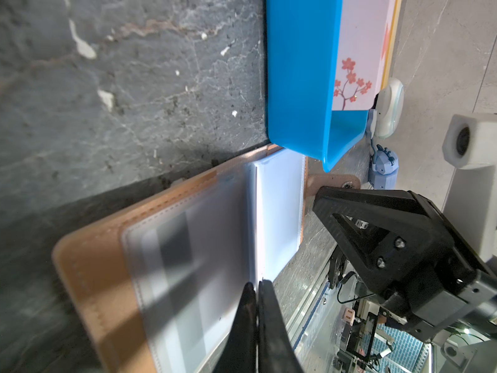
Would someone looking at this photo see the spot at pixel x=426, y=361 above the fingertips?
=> No
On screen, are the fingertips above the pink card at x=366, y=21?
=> No
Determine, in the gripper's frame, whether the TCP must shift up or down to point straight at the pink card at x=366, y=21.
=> Up
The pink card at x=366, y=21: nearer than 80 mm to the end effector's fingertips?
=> No
